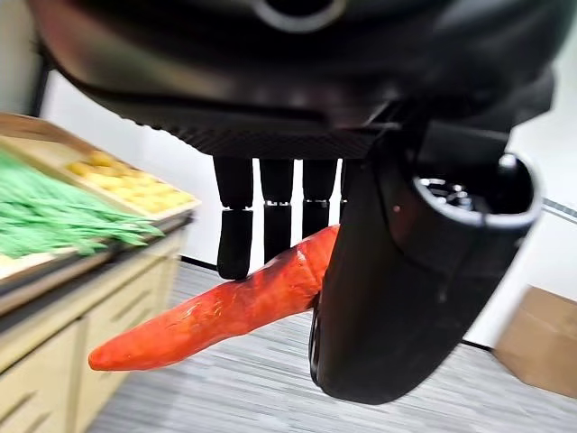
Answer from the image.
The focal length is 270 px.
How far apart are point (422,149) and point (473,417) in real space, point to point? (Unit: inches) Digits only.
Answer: 70.7
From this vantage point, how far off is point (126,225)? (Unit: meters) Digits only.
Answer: 0.540
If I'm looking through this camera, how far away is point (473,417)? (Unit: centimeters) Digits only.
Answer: 134.3
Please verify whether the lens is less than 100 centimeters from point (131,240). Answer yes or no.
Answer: Yes
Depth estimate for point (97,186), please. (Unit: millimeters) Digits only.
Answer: 687
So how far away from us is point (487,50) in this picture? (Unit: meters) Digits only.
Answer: 0.046
